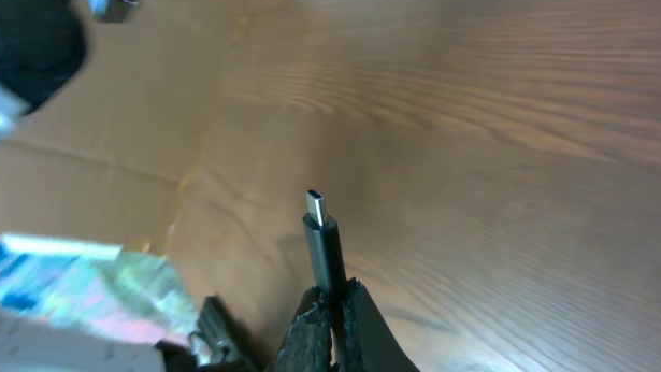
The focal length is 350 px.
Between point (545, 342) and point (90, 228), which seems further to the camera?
point (90, 228)

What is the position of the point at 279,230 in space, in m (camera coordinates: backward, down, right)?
(-0.563, 0.072, -0.082)

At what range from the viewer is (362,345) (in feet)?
0.21

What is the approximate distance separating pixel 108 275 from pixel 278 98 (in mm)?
678

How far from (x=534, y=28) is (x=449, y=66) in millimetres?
89

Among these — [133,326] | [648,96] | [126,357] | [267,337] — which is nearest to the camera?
[648,96]

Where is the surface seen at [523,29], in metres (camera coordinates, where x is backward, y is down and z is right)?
(-0.343, -0.154, 0.191)

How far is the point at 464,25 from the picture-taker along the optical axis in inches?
15.57

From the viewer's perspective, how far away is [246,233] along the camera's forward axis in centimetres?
63.7

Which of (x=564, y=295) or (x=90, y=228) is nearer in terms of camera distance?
(x=564, y=295)

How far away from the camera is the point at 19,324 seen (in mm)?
321

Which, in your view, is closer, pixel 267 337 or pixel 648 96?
pixel 648 96

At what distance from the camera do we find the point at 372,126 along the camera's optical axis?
46.6 centimetres

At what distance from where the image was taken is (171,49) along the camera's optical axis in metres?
0.83

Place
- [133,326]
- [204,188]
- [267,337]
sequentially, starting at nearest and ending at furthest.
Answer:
[267,337], [204,188], [133,326]

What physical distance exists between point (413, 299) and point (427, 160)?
15.0 centimetres

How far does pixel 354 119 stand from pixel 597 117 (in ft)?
0.93

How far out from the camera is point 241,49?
0.87 m

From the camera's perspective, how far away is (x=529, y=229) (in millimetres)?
297

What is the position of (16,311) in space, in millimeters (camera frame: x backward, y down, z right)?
(-816, 300, -751)

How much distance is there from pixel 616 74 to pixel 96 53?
0.91 meters

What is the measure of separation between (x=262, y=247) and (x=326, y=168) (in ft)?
0.60

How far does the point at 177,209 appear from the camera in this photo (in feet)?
3.04
